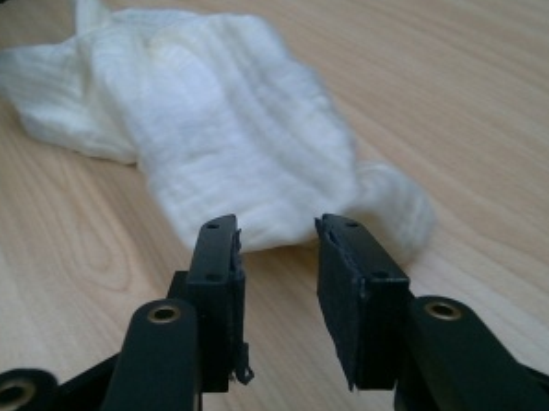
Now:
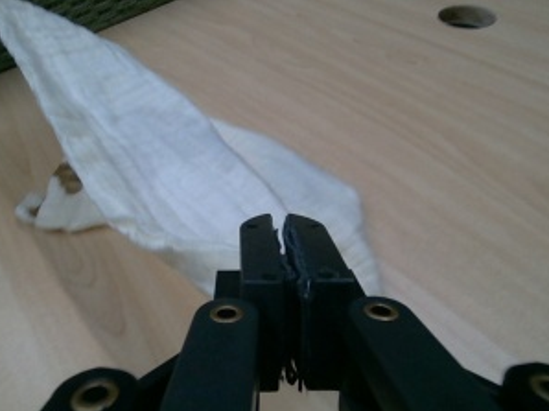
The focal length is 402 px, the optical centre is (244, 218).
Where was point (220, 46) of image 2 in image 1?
out of view
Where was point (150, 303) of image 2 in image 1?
hidden
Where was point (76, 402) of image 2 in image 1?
on the gripper
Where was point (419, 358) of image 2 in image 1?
on the gripper
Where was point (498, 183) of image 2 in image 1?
out of view
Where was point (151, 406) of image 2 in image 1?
on the gripper
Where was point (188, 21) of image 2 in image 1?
out of view
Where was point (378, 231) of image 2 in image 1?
[518, 214]
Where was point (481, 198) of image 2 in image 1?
out of view
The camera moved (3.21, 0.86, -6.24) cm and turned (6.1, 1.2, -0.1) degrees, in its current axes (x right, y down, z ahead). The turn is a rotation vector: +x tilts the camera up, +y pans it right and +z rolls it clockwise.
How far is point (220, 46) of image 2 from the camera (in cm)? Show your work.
Match in image 1: out of view, so can't triangulate
Estimated depth ~ 37.6 cm
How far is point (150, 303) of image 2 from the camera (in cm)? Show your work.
Match in image 1: hidden, so can't triangulate
Estimated depth ~ 20.8 cm
